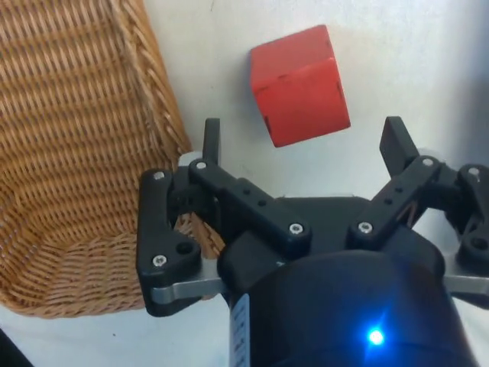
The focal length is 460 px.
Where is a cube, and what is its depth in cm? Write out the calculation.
Pixel: (299, 84)
Edges: (283, 38), (311, 138)
Size in pixels = sqrt((311 - 283)^2 + (138 - 38)^2) = 104 px
True size: about 6.4 cm
Depth = focal length * true size / size in pixels = 460 * 6.4 / 104 = 28.3 cm
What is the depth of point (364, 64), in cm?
30.1
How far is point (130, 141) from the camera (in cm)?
33.1
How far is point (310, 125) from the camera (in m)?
0.28
